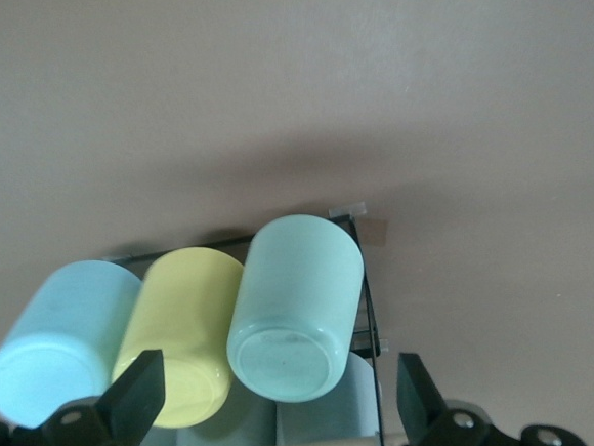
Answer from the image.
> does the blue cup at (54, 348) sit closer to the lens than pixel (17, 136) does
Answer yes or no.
yes
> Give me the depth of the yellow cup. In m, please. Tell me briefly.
I'd say 0.196 m.
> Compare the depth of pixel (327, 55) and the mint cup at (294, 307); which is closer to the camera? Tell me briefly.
That's the mint cup at (294, 307).
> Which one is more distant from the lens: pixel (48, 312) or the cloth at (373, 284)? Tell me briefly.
I can't find the cloth in this picture.
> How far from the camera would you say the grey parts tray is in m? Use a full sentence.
I'd need a view that shows the grey parts tray, and this one doesn't.
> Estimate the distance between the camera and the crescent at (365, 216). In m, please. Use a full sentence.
This image doesn't seem to have a crescent in it.
